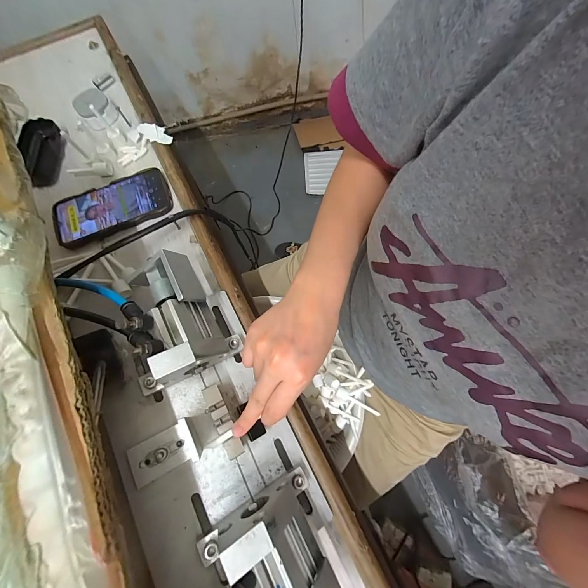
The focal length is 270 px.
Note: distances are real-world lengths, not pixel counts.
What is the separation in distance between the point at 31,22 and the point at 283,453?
1579 millimetres

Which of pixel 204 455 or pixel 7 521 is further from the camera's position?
pixel 204 455

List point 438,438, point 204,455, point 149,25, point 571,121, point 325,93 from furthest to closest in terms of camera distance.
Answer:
point 325,93 → point 149,25 → point 438,438 → point 204,455 → point 571,121

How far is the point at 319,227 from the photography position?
275 mm

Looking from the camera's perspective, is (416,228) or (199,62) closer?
(416,228)

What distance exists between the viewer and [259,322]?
23.9cm

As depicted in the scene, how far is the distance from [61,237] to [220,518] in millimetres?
416

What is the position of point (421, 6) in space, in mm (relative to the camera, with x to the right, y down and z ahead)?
(80, -182, 168)

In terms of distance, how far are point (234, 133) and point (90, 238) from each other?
1.25 meters

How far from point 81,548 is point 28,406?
9.1 cm

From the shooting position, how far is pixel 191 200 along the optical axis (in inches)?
15.70

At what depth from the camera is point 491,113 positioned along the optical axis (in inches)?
5.51

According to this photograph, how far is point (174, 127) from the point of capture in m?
1.28

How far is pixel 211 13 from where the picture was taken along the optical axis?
0.94 metres

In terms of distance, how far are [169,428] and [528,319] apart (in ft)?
1.02

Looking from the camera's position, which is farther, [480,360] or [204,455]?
[204,455]

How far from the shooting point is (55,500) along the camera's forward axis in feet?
0.52

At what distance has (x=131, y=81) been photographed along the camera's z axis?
0.47 m

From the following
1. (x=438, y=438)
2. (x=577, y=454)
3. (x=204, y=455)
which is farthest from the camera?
(x=438, y=438)

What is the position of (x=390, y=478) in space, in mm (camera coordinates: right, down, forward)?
(168, 320, 461)

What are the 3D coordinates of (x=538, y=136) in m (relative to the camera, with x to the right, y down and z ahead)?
(0.121, -0.078, 0.132)

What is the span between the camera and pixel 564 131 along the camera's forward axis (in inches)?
4.89

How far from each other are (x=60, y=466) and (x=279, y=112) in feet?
5.04
